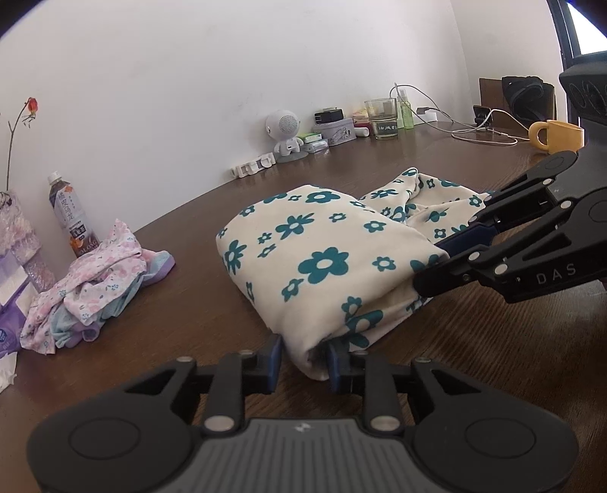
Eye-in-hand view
<question>is the spot at <175, 65> more distant from the lens than the spot at <403, 379>
Write 1 for yes and 0 for no.</question>
<answer>1</answer>
<question>In this picture, how far from the camera is the floral garment located at <304, 243>? Measure in cm.</question>
<answer>About 18.6 cm from the camera.</answer>
<question>I'm wondering how far the spot at <508, 175> is from the floral garment located at <304, 243>. Measure in cm.</question>
<answer>38.0 cm</answer>
<question>How far away from the viewer does the spot at <508, 175> sit? Measure in cm.</question>
<answer>It's 33.6 cm away.</answer>
<question>I need to know: is the spot at <476, 240> over 11 cm from the camera? Write 1 for yes and 0 for no.</question>
<answer>1</answer>
<question>In the actual world, the spot at <175, 65> is how far from the spot at <398, 153>? Measure in cm.</question>
<answer>That's roughly 54.5 cm.</answer>
<question>Guess how far the spot at <177, 209> is from the lens. Measure in cm.</question>
<answer>Roughly 58.0 cm from the viewpoint.</answer>
<question>Let me check the distance from the spot at <403, 379> to the spot at <476, 240>. Measure in cm.</question>
<answer>Around 12.4 cm.</answer>
